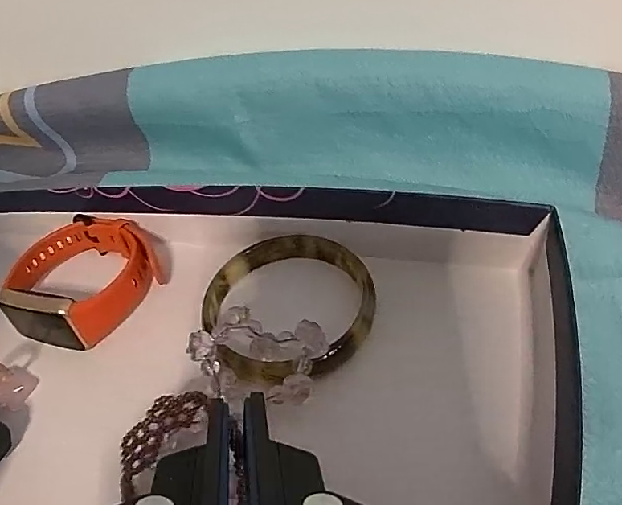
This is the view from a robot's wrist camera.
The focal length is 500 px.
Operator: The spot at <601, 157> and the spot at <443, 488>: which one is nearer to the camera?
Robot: It's the spot at <443, 488>.
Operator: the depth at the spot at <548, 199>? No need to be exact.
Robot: The depth is 23 centimeters.
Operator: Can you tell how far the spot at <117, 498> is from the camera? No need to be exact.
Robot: Looks like 13 centimeters.
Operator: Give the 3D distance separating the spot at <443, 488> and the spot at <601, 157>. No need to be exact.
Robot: ~17 centimeters
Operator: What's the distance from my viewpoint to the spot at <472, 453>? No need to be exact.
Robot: Looks like 13 centimeters.
